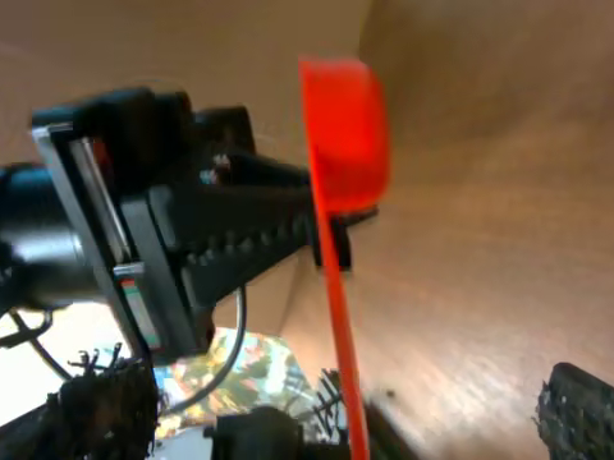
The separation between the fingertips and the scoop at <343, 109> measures 88 millimetres.
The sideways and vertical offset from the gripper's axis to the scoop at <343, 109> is 5 millimetres left and 50 millimetres up.
